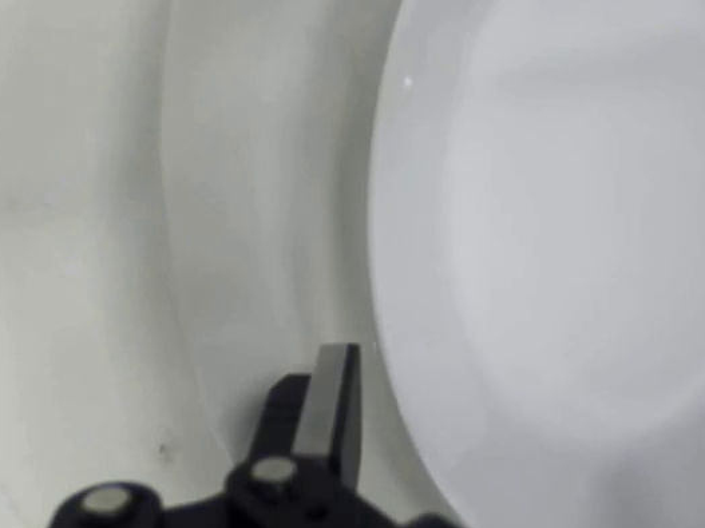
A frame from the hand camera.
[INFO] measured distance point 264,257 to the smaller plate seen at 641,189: 10.5 centimeters
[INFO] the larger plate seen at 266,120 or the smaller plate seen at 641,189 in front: The larger plate
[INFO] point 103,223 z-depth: 15.4 centimeters
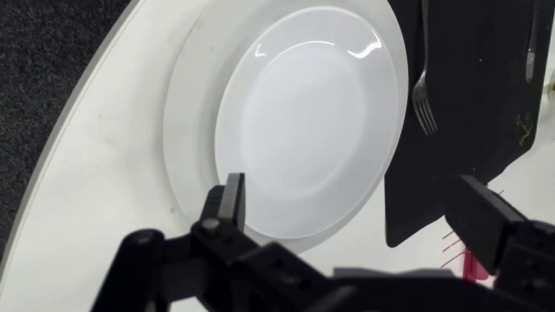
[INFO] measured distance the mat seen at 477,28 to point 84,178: 43.8 centimeters
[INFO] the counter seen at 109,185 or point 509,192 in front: The counter seen at 109,185
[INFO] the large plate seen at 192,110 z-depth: 23.8 centimeters
